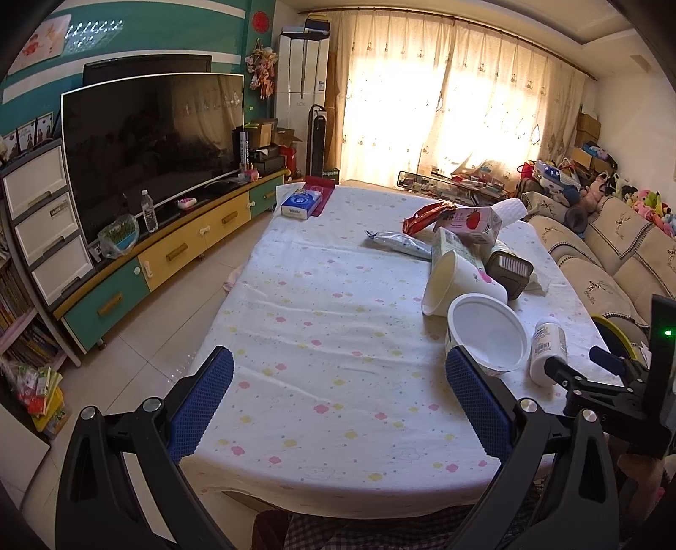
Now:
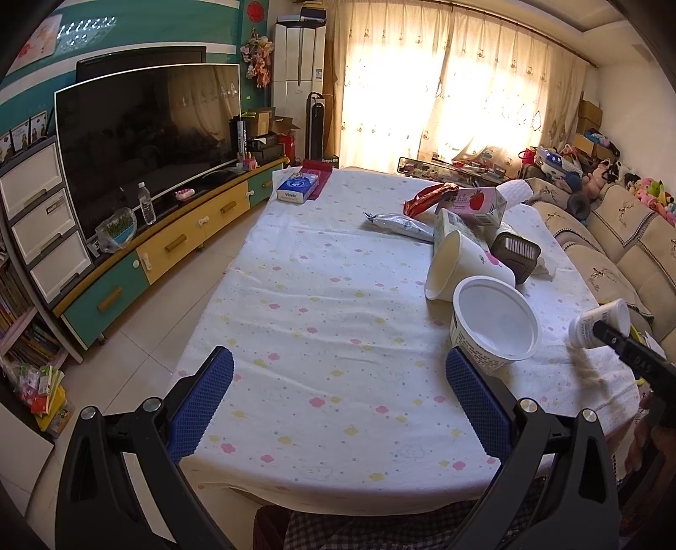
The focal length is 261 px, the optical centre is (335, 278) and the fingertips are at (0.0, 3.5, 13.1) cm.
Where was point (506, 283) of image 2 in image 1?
[498, 300]
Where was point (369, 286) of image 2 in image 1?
[369, 302]
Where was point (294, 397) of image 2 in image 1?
[299, 404]
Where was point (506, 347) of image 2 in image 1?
[497, 359]
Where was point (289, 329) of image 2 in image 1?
[294, 341]
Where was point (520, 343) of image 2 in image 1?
[510, 356]
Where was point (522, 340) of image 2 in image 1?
[512, 353]
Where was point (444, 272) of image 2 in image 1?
[440, 289]
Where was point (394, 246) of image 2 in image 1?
[394, 263]
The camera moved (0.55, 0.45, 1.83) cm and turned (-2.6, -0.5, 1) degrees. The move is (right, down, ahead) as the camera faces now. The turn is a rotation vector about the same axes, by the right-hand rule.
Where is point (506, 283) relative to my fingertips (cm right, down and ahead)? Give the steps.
Same point in image 1: (498, 300)
Lens distortion: too large to triangulate
Depth by eye: about 22.0 cm
Right of the camera: about 17.0 cm
Down from the camera: about 0.5 cm
From the fingertips = (right, down, depth) - fingertips = (17.0, 0.5, 22.0) - (0.0, 3.5, 13.1) = (17.0, -3.0, 8.9) cm
Between the fingers? no
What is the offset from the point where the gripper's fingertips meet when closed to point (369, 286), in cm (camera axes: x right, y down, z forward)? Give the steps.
Same point in image 1: (369, 302)
Lens distortion: small
Corrected for the turn = (369, 302) rotated by (2.6, 0.5, -1) degrees = (372, 290)
Disparity in y = 290 - 286 = 4 px, too small to triangulate
Depth by eye: about 28.9 cm
Right of the camera = (x - centre x) * depth / focal length = (369 - 335) * 28.9 / 261 = 3.8 cm
Down from the camera = (y - centre y) * depth / focal length = (286 - 278) * 28.9 / 261 = 0.9 cm
From the fingertips = (right, down, depth) - fingertips = (3.8, 0.9, 28.9) - (0.0, 3.5, 13.1) = (3.8, -2.6, 15.8) cm
Between the fingers? no
